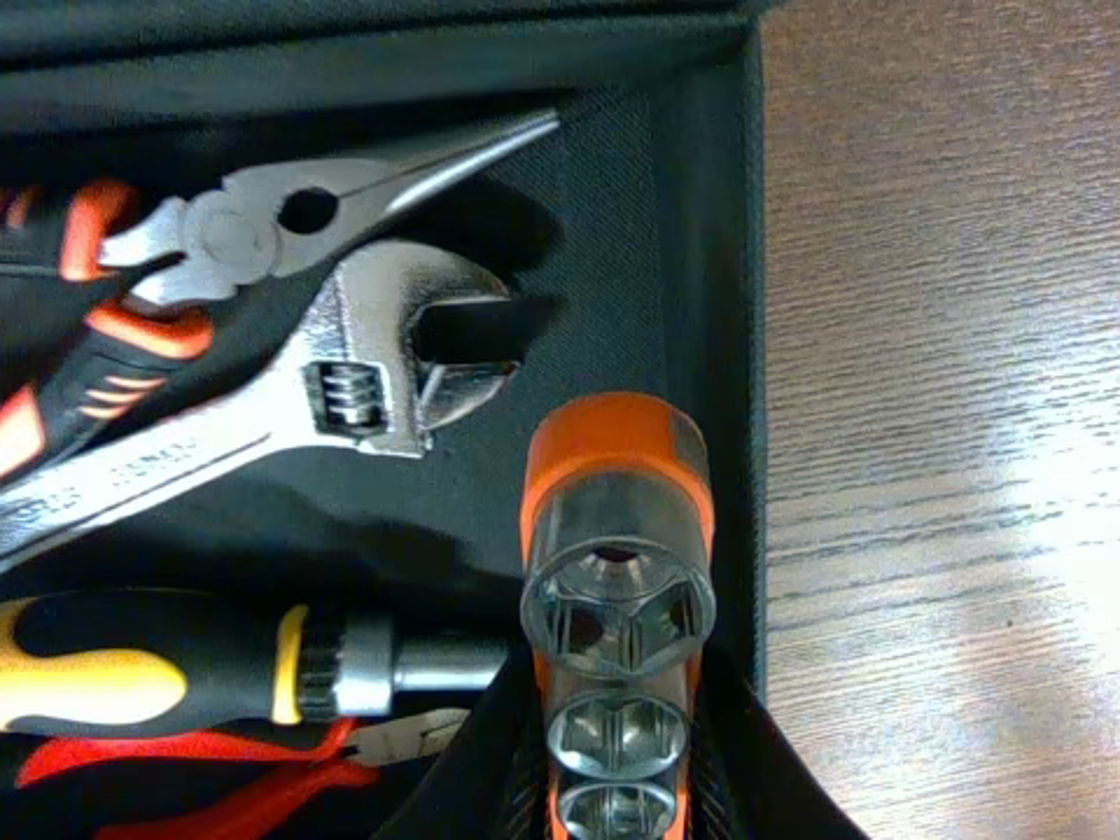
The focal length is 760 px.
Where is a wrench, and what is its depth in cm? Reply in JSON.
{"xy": [346, 393], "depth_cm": 14.6}
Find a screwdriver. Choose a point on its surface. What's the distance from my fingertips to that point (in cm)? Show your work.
Where the fingertips would meet: pixel (616, 689), depth ~ 9.5 cm
Screwdriver: pixel (113, 663), depth ~ 14.4 cm
Ahead = object depth - fingertip depth = 14.4 - 9.5 = 4.9 cm
Right of the fingertips ~ -9.7 cm
Down from the fingertips ~ 1.3 cm
Distance = sqrt(ahead**2 + right**2 + down**2) = sqrt(4.9**2 + (-9.7)**2 + 1.3**2) = 10.9 cm
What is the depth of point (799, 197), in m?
0.151
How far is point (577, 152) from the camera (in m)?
0.141
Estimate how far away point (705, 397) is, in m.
0.153
